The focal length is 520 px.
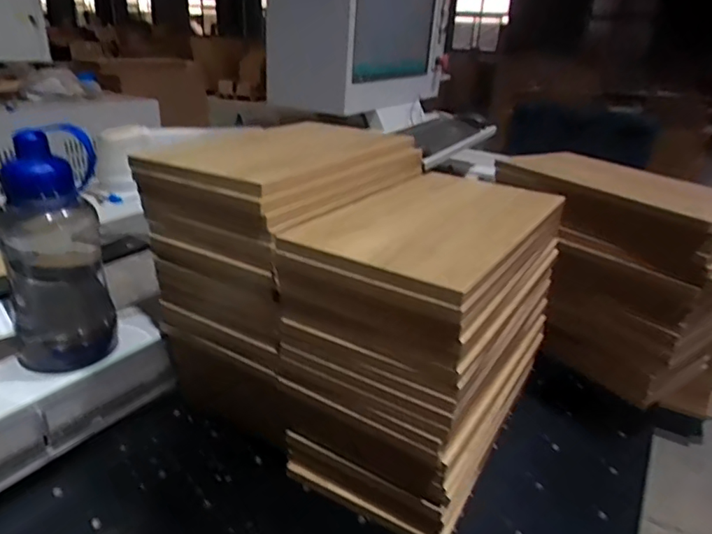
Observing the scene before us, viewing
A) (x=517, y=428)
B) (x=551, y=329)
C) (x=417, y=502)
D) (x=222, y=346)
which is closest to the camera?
(x=417, y=502)

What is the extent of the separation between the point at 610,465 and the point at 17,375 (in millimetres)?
724

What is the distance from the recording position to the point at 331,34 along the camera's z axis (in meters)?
1.094

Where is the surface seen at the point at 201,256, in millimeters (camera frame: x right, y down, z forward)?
(-173, -11, 583)

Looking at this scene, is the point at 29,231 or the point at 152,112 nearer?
the point at 29,231

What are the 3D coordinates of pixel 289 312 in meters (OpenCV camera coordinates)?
(-0.069, 0.047, 0.535)

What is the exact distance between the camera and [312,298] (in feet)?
1.679

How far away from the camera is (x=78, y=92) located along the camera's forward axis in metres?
2.441

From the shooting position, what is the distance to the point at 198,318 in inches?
24.38

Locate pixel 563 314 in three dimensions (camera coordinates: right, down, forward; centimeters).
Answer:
(32.3, 7.5, 81.1)

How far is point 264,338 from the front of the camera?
1.870 ft

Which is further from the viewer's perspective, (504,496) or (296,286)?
(504,496)

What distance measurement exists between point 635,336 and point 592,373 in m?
0.100

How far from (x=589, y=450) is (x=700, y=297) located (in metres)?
0.244

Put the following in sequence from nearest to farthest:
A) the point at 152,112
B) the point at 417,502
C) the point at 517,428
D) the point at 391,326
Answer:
the point at 391,326 → the point at 417,502 → the point at 517,428 → the point at 152,112

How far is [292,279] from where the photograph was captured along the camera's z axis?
0.515 meters

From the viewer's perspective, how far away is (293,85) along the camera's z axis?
1.200 metres

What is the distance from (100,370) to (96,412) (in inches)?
2.18

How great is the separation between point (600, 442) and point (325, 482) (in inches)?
14.94

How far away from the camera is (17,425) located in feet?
1.787

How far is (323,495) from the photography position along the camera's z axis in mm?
599

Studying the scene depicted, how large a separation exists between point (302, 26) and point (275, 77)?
0.476 ft

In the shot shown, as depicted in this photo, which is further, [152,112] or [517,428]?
[152,112]
